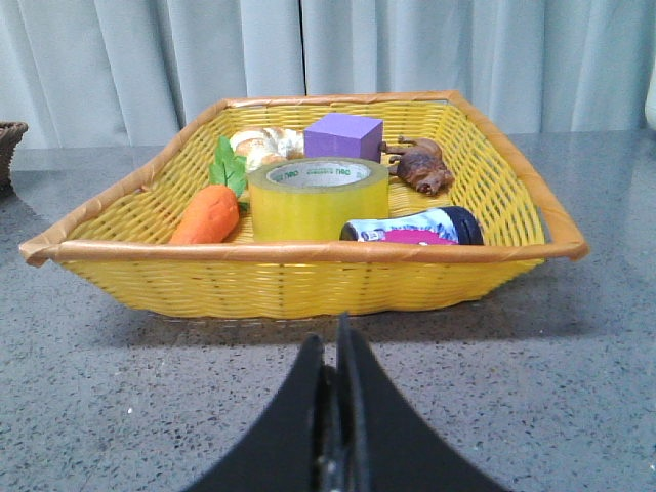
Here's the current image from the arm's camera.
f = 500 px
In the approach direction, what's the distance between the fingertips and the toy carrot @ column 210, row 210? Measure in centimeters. 27.0 cm more.
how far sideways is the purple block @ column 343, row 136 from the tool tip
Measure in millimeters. It's 12 mm to the right.
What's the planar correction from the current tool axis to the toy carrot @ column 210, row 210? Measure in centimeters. The sideways and vertical offset from the gripper's axis to the toy carrot @ column 210, row 210 is 9.2 cm to the left and 4.8 cm down.
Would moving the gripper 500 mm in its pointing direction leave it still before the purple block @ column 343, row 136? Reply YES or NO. NO
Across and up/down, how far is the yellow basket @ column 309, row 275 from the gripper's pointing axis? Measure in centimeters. You'd move 1.2 cm to the left and 4.1 cm down.
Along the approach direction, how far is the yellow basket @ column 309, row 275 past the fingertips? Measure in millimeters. Still 141 mm.
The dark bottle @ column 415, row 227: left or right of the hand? It's right for the dark bottle @ column 415, row 227.
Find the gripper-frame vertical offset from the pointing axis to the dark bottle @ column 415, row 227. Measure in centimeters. The up/down offset of the dark bottle @ column 415, row 227 from the tool axis, in the end effector's frame, is 3.0 cm down.
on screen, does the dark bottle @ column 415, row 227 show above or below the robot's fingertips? The dark bottle @ column 415, row 227 appears above the robot's fingertips in the picture.
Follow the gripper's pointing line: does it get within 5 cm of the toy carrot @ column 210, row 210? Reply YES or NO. NO
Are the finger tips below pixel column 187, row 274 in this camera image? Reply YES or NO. YES.
